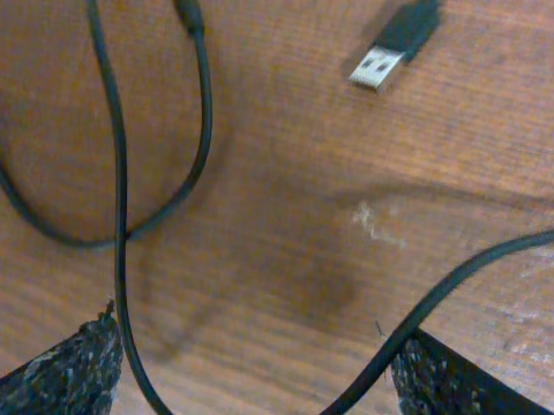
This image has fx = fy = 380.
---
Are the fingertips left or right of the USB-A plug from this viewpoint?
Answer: left
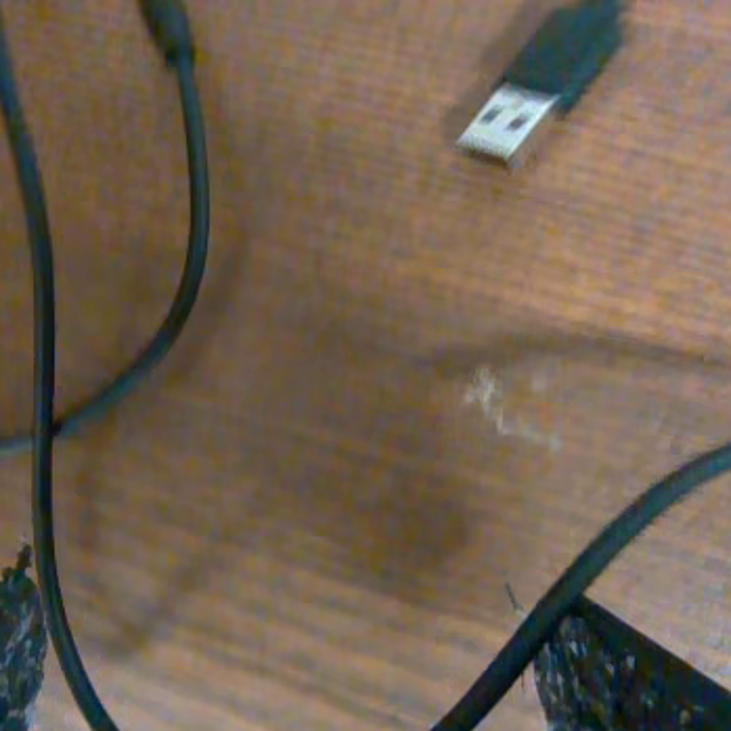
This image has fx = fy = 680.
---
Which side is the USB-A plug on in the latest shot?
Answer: right
